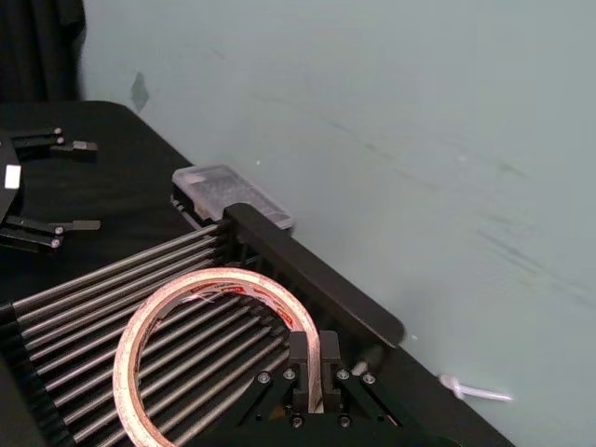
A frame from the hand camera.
**Question:** From the spot at pixel (466,21), how far is the spot at pixel (344,402)?
(a) 108.8 cm (b) 29.4 cm (c) 56.6 cm
**Answer:** (b) 29.4 cm

**Question:** Estimate the real-world distance between the spot at pixel (513,303) and the spot at pixel (114,33).
(a) 19.9 cm (b) 40.5 cm (c) 82.3 cm (d) 167.4 cm
**Answer:** (c) 82.3 cm

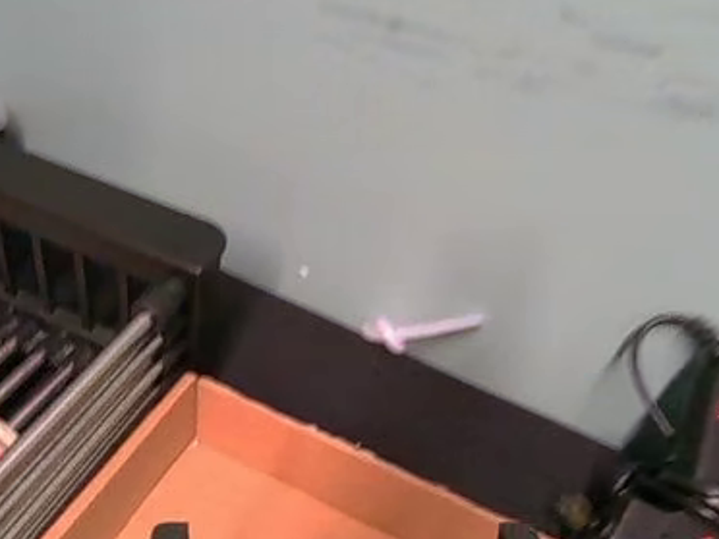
**Question:** From the spot at pixel (677,350), how far is the spot at pixel (360,18)?
(a) 20.0 cm (b) 39.2 cm
**Answer:** (a) 20.0 cm

**Question:** Estimate the real-world distance between the spot at pixel (252,167) and the spot at pixel (60,321).
(a) 12.3 cm (b) 5.8 cm (c) 2.7 cm
**Answer:** (a) 12.3 cm

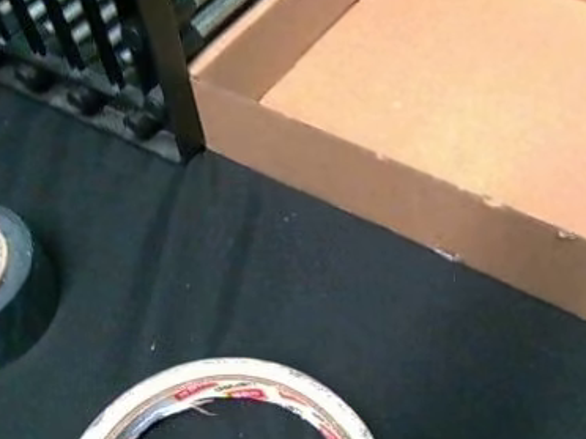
**Question:** From the spot at pixel (503,145), how far is the spot at pixel (355,339)?
(a) 11.6 cm (b) 6.5 cm
**Answer:** (a) 11.6 cm

**Question:** Estimate the real-world distance between the spot at pixel (402,431) and the spot at pixel (429,24).
(a) 15.5 cm (b) 22.1 cm
**Answer:** (b) 22.1 cm

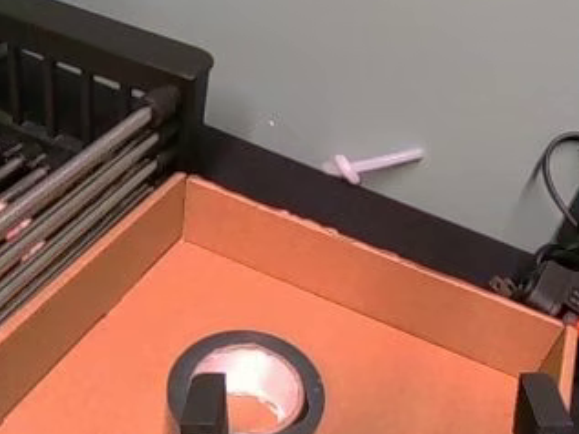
**Question:** From the spot at pixel (26,172), how far is the spot at pixel (152,181)?
(a) 4.0 cm (b) 8.5 cm
**Answer:** (b) 8.5 cm

**Question:** Estimate the real-world distance between the spot at pixel (294,113) and the spot at pixel (90,212).
(a) 9.4 cm (b) 62.1 cm (c) 33.1 cm (d) 17.6 cm
**Answer:** (d) 17.6 cm

